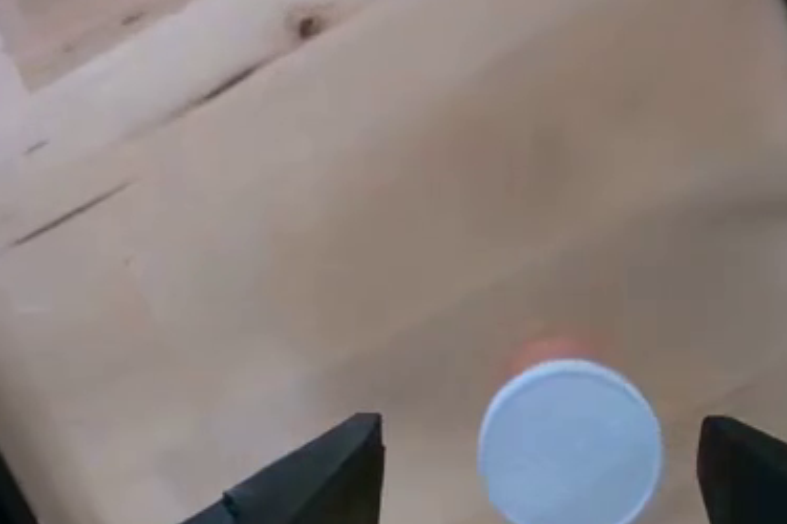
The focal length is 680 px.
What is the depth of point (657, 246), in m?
0.154
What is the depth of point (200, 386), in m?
0.162
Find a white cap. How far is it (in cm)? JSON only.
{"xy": [569, 430], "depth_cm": 9.6}
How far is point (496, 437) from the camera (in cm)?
9.7
